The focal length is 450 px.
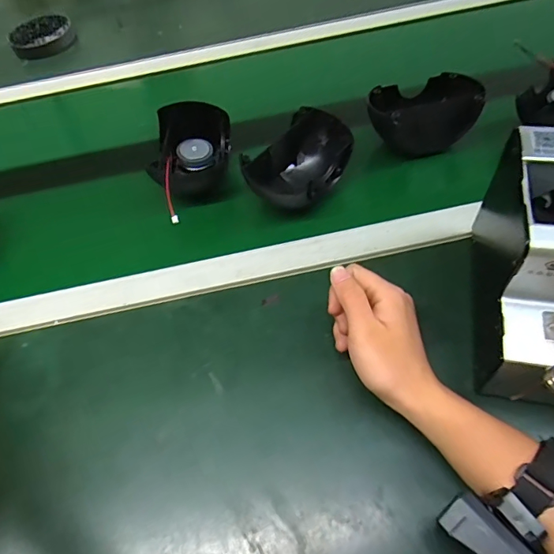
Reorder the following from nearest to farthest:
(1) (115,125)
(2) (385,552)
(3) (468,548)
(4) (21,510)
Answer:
(3) (468,548)
(2) (385,552)
(4) (21,510)
(1) (115,125)

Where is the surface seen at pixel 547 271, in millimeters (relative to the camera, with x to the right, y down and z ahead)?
(197, -4, 330)

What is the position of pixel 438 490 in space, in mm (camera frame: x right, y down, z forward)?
(128, 170, 361)

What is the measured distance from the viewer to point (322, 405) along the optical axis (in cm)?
40.5

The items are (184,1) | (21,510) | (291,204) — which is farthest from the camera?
(184,1)

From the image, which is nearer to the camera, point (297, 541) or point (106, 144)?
point (297, 541)

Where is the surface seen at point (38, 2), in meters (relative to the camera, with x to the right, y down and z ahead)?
(-0.546, -0.627, 1.037)

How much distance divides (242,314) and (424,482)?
0.731ft

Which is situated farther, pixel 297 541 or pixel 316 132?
pixel 316 132

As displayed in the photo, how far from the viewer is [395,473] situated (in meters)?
0.372

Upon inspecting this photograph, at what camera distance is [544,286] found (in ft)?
1.132

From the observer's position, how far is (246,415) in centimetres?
41.1

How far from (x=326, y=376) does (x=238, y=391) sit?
0.083m

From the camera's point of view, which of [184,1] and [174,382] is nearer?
[174,382]

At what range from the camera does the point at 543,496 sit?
30.3 cm

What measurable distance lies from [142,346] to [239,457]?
14.6 cm

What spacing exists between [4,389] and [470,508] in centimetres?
42.1

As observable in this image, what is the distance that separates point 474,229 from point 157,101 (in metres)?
0.858

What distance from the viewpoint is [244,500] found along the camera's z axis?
374 millimetres

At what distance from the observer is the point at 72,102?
105.2 cm

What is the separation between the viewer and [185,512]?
1.224 feet

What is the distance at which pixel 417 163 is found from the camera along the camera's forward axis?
1.956ft

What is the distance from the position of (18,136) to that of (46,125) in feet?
0.228
